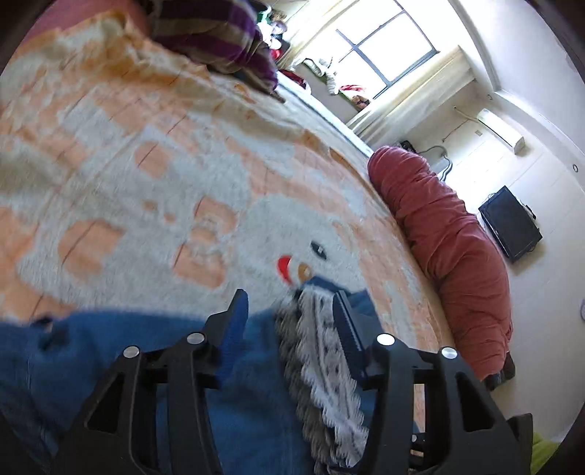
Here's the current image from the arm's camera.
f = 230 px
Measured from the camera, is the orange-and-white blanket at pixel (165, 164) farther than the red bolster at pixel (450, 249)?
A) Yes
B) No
B

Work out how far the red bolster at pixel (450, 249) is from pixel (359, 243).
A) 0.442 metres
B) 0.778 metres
A

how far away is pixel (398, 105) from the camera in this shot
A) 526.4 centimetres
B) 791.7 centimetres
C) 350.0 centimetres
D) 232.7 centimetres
D

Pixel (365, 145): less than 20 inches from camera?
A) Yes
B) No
B

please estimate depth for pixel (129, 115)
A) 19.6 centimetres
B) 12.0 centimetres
A

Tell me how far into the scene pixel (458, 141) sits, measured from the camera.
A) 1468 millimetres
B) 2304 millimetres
B

